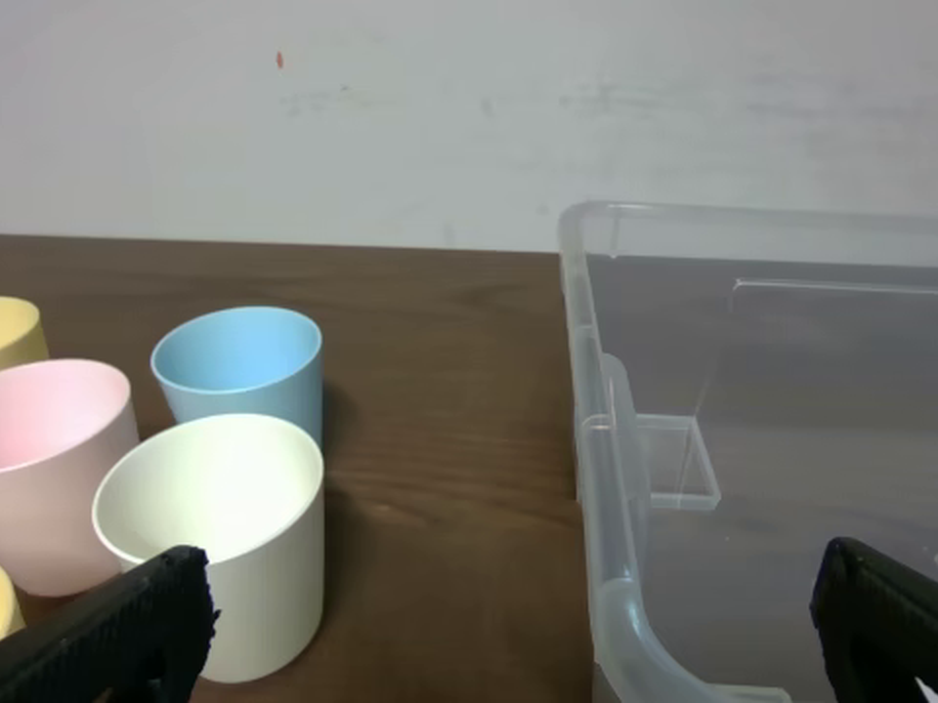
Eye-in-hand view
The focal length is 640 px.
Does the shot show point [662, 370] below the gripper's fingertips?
no
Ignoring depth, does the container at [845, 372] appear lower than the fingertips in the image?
no
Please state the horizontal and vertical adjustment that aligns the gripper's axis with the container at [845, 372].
right 201 millimetres and down 100 millimetres
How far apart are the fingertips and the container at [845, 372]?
about 341 millimetres
